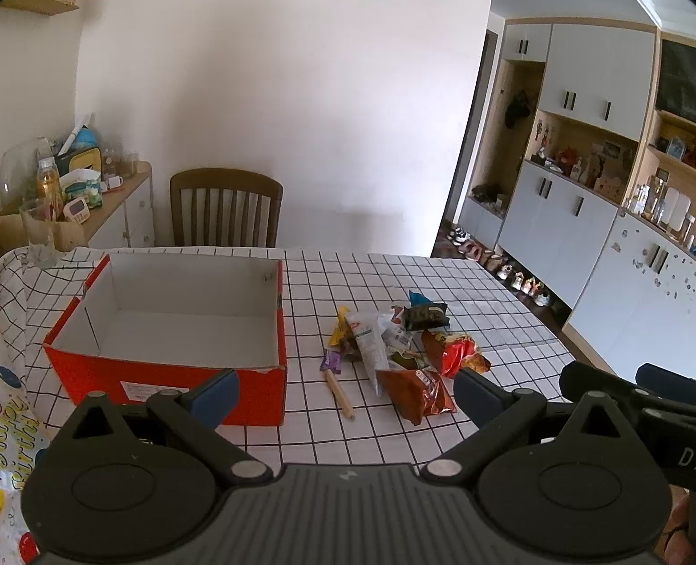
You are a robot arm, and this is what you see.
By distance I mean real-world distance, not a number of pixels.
The vector from point x=485, y=394 to point x=470, y=82 has a length of 142.8 cm.
Of point x=362, y=432 and point x=551, y=216, the one farther from the camera is point x=551, y=216.
When point x=375, y=274 and point x=627, y=303 are compared by camera distance, the farther is point x=627, y=303.
The depth of point x=485, y=394 is 10.4 cm.
Checking point x=258, y=524 against point x=470, y=82, the one with less depth is point x=258, y=524.
Point x=362, y=432 lies at a distance from point x=627, y=303 of about 196.4 cm.
The segment joining point x=551, y=216 and point x=258, y=524 has a length of 253.2 cm.
